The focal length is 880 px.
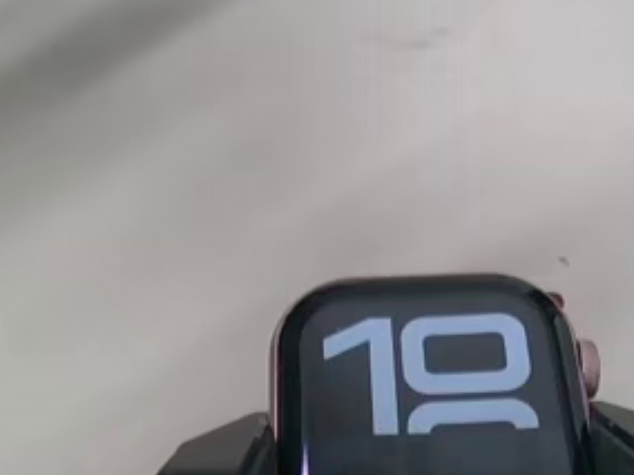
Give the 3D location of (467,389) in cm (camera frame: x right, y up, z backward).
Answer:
(1.6, -1.6, -9.4)

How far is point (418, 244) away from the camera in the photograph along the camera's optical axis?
224 millimetres

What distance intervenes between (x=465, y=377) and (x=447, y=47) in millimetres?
175

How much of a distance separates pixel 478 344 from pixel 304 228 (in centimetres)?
13.9

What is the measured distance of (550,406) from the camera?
3.61 inches

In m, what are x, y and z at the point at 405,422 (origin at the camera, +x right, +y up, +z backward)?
(0.009, -0.020, -0.092)

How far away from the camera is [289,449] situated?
0.092m

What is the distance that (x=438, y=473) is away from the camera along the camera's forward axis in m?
0.088

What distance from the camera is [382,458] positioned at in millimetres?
90

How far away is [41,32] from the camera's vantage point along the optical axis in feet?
0.971

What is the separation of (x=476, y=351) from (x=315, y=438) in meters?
0.020

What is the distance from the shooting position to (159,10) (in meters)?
0.288

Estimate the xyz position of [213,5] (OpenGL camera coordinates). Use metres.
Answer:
(-0.032, 0.071, -0.283)

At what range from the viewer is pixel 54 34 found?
294 mm

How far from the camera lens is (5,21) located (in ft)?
0.995

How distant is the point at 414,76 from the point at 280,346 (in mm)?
163
